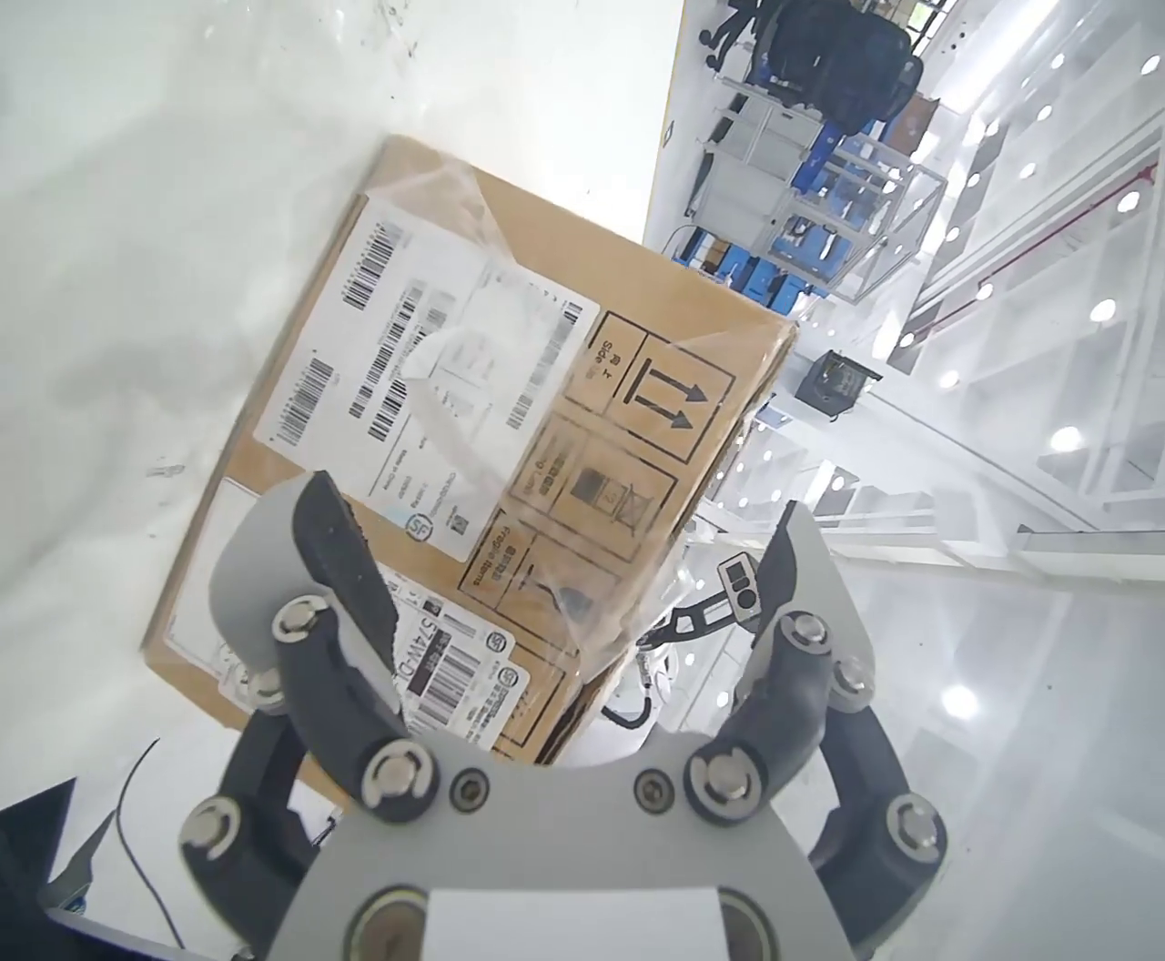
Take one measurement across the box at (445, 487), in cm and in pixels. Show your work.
Physical span ~ 16.1 cm
Endpoints: (256, 387), (643, 593)
Apparent span = sqrt((643 - 256)**2 + (593 - 387)**2) = 438 px
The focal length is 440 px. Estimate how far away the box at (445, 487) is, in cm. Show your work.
Distance = focal length * physical span / apparent span = 440 * 16.1 / 438 = 16.2 cm
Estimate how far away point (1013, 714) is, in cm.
371.7
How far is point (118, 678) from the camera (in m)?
0.17
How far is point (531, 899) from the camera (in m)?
0.04
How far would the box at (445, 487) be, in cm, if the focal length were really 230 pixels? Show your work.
Distance = focal length * physical span / apparent span = 230 * 16.1 / 438 = 8.5 cm
